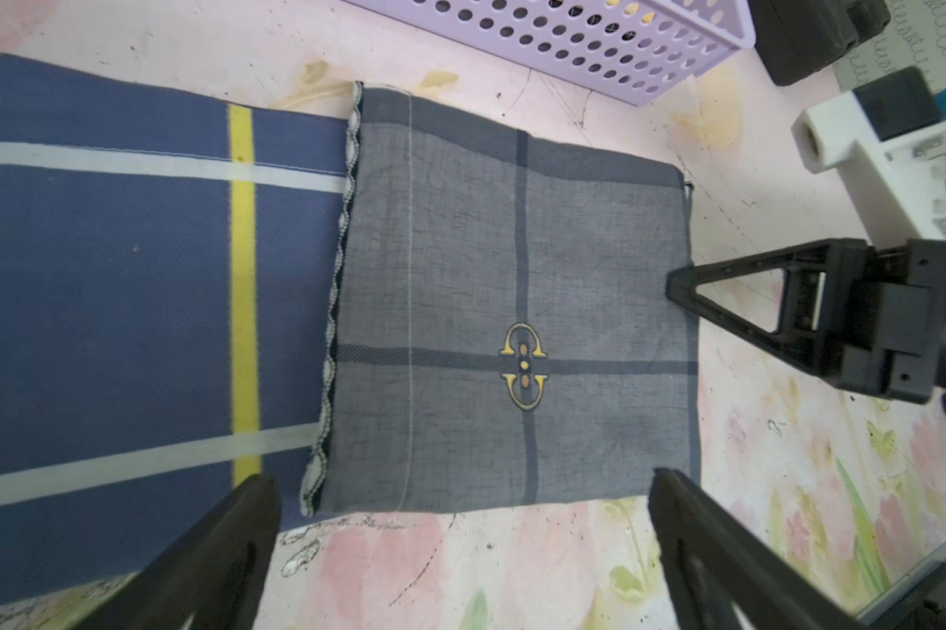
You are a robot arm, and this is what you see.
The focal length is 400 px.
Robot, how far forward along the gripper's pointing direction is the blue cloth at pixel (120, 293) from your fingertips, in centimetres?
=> 6.4 centimetres
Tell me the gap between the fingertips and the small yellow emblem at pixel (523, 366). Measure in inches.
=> 4.7 inches
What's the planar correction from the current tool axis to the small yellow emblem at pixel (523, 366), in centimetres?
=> Right by 3.0 centimetres / down by 4.9 centimetres
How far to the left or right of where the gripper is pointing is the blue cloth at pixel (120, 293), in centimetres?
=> Left by 12.7 centimetres
